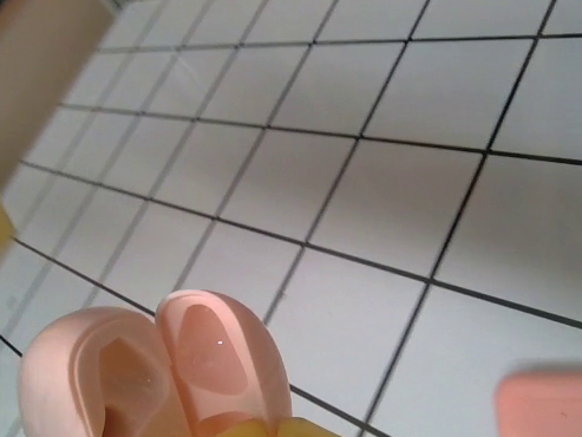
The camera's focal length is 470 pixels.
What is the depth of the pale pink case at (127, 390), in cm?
8.6
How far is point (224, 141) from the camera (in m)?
0.46
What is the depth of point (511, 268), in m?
0.28
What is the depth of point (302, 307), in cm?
33.7
